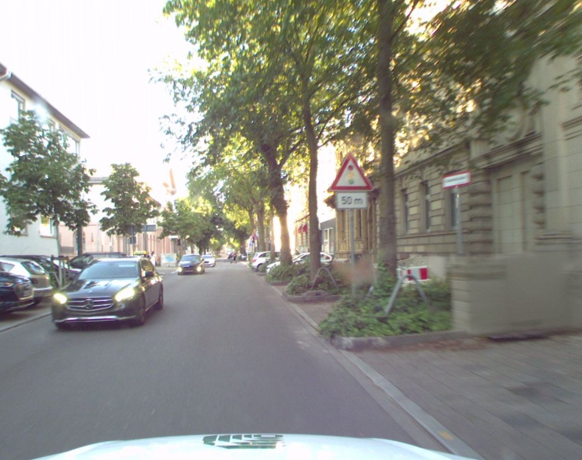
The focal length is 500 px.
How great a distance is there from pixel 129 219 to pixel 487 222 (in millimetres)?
19510

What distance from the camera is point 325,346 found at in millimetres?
7986

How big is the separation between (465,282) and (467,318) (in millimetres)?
553

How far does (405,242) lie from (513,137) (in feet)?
29.7

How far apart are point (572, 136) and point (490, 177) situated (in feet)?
14.3

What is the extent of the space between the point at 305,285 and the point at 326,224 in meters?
28.6

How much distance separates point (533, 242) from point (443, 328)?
823cm

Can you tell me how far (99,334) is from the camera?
361 inches

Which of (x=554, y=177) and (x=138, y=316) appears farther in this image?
(x=554, y=177)

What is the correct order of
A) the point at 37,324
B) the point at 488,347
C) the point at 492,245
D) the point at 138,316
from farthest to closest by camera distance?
1. the point at 492,245
2. the point at 37,324
3. the point at 138,316
4. the point at 488,347

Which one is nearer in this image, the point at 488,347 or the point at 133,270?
the point at 488,347

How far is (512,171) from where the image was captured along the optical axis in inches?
618

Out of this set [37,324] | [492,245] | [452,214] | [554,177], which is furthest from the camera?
[452,214]

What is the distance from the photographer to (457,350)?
24.1ft

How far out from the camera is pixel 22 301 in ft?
37.2

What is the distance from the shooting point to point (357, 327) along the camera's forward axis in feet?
26.6

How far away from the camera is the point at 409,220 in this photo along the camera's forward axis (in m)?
23.4

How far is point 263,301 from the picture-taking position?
1499cm

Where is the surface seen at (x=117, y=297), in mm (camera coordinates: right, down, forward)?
(-3583, 1382, 9791)

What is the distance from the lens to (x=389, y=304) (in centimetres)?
827

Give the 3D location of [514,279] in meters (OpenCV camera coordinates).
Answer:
(3.44, 0.79, 8.23)

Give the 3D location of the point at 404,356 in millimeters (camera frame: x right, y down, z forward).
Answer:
(1529, 1750, 7076)

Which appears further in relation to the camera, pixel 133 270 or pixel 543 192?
pixel 543 192
